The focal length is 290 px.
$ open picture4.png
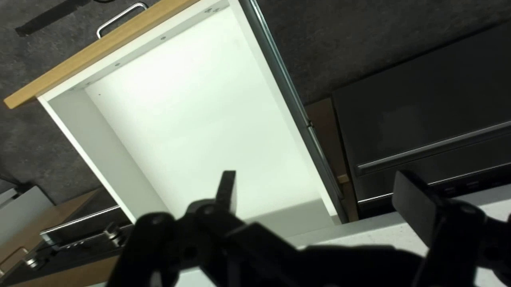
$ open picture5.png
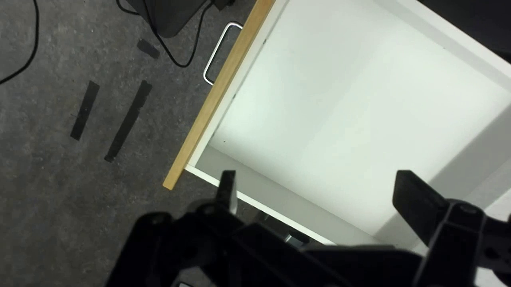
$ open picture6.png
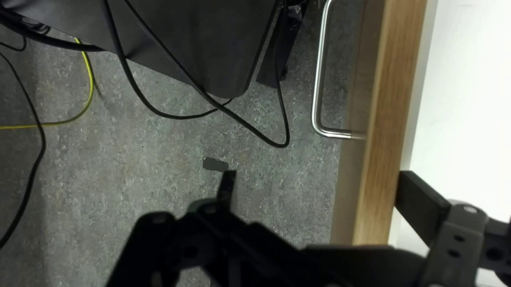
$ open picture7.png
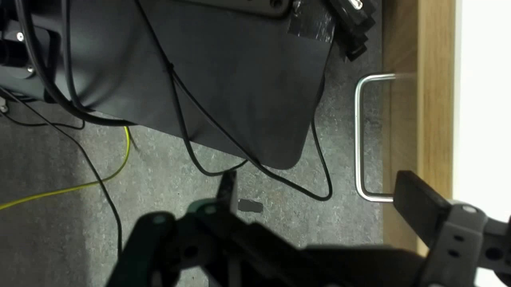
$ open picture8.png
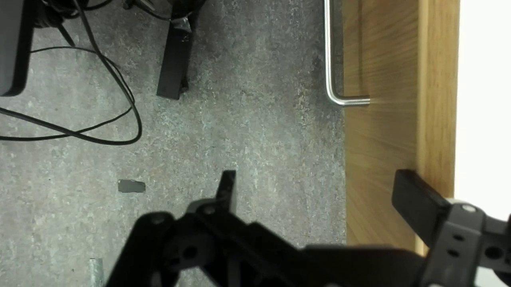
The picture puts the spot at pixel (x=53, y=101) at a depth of 0.98 m.
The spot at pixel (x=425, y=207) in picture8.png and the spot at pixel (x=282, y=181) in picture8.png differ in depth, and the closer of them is the spot at pixel (x=425, y=207) in picture8.png.
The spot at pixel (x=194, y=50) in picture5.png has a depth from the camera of 1.19 m.
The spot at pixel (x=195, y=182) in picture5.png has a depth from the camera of 1.48 m.
